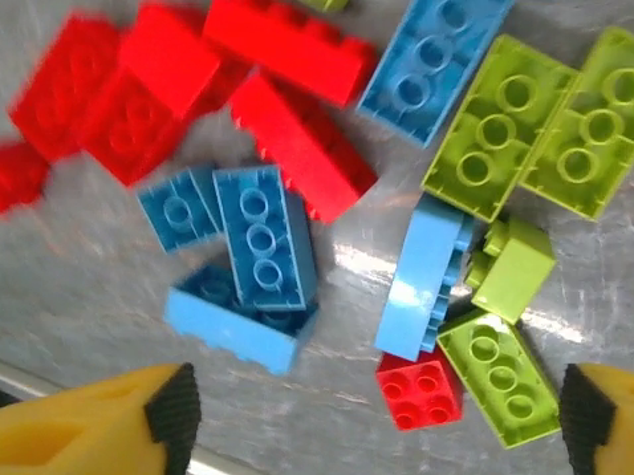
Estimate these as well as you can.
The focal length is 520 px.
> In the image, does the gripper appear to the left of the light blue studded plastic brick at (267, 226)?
no
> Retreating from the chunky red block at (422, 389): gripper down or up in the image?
up
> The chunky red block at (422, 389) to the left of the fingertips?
no
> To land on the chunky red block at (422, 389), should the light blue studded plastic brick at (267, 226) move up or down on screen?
down
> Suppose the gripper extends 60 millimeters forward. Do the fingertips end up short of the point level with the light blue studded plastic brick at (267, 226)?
yes
